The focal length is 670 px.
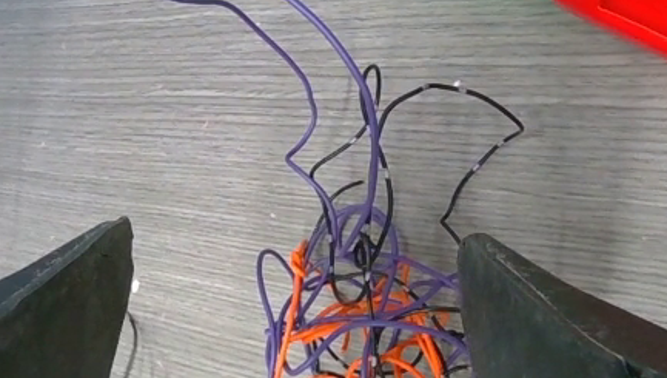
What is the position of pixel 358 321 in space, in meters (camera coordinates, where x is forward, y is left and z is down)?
(0.196, -0.007, 0.039)

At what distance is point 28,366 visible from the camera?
9.4cm

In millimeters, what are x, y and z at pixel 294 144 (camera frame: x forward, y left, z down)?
(274, 16, -19)

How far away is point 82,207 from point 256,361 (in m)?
0.12

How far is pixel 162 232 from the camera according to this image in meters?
0.30

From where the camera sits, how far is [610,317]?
0.318ft

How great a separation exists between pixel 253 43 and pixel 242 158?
1.95 inches

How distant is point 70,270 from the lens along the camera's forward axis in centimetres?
11.2

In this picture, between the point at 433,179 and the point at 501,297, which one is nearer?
the point at 501,297

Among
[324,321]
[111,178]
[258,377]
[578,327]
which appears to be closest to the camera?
[578,327]

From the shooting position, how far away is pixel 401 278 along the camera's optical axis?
0.814 feet

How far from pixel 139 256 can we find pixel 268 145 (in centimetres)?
8.6

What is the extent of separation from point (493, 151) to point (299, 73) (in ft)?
0.28

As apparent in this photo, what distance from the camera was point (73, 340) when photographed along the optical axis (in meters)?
0.11

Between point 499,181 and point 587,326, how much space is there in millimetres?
148

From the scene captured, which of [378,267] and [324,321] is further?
[378,267]

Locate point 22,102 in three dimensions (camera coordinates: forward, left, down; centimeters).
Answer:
(35.0, 16.8, -4.7)

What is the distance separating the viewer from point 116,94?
1.049ft

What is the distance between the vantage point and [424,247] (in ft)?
0.81

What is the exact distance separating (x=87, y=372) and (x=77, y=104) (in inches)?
9.45

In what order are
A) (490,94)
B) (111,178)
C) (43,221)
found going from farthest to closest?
(43,221) > (111,178) > (490,94)

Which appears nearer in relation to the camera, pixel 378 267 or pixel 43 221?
pixel 378 267

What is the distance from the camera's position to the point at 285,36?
27.7 cm
